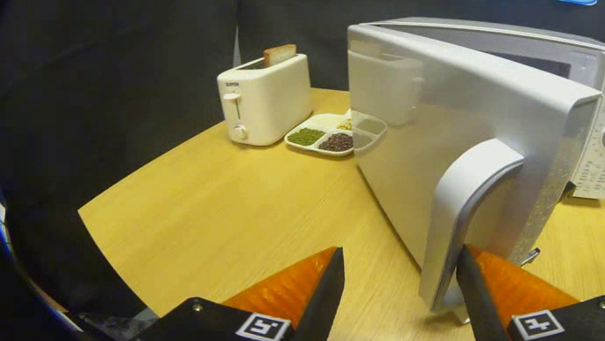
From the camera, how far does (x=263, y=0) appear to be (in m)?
0.841

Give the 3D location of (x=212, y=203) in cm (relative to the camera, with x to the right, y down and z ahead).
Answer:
(-14.5, 6.1, 44.1)

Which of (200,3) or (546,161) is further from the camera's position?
(200,3)

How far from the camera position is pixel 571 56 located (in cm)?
19.3

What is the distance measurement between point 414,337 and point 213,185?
0.392 meters

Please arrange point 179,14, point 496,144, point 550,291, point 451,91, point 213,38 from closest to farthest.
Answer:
point 550,291, point 496,144, point 451,91, point 179,14, point 213,38

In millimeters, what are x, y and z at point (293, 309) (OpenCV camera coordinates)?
(-8, 59, 97)

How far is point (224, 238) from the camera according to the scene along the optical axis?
374mm

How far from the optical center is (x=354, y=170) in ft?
1.461

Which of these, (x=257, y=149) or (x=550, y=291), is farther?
(x=257, y=149)

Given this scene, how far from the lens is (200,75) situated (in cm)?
91.8

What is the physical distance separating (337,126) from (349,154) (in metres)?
0.114

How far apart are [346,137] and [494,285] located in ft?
1.514

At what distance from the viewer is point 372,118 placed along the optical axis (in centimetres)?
29.0

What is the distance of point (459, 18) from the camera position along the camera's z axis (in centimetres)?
55.4

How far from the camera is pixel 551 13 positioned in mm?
397

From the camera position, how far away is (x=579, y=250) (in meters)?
0.209

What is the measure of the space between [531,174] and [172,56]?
0.979m

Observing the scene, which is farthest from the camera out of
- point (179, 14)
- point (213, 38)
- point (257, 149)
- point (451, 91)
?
point (213, 38)

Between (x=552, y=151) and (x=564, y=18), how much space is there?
727mm

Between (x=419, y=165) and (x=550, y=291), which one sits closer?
(x=550, y=291)

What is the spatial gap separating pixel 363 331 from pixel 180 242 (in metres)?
0.274

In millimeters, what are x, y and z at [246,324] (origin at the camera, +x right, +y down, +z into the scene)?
(-23, 56, 80)
